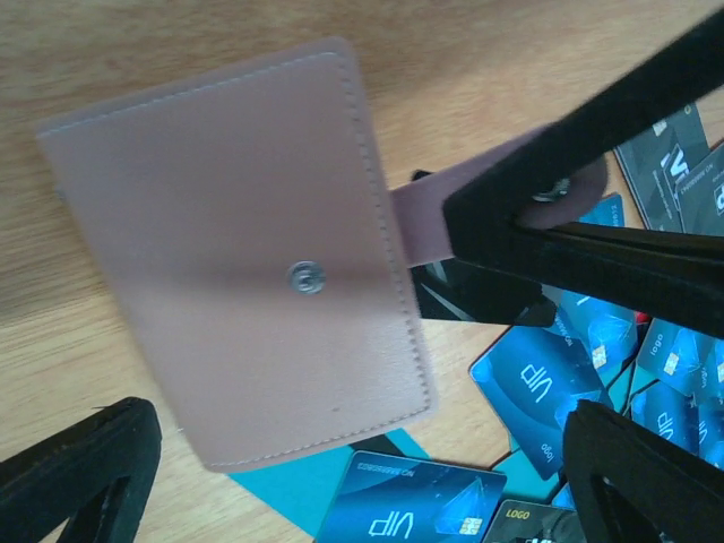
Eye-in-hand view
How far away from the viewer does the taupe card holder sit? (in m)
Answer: 0.104
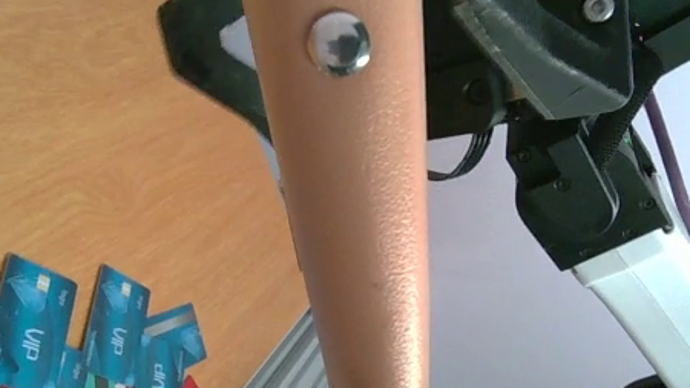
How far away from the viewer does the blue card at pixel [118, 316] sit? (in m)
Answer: 0.469
